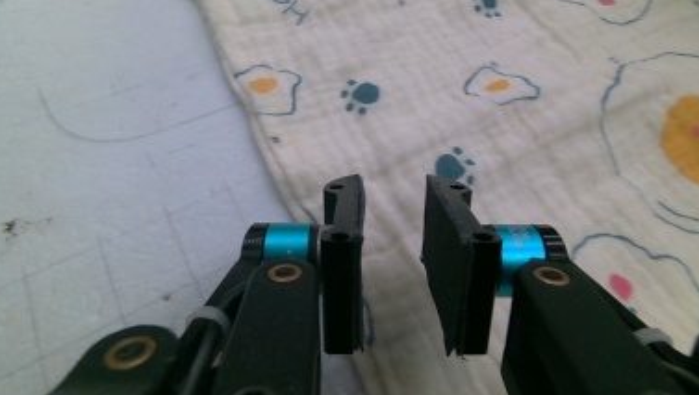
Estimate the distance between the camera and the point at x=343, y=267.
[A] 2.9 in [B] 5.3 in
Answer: [A]
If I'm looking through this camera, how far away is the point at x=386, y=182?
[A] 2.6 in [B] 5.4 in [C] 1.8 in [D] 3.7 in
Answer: [B]
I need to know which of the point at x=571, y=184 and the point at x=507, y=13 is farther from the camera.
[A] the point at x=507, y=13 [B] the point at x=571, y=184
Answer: [A]
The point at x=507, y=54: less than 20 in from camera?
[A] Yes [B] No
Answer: [A]
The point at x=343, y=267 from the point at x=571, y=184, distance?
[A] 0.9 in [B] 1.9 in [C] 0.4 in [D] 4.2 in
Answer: [D]
